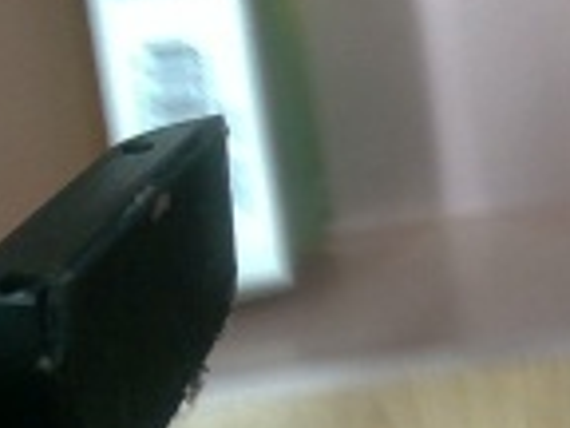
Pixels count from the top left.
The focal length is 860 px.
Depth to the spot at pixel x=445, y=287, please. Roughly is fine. 26 cm
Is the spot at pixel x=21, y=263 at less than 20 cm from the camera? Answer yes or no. yes
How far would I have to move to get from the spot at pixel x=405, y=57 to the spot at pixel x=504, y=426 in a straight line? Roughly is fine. 12 cm
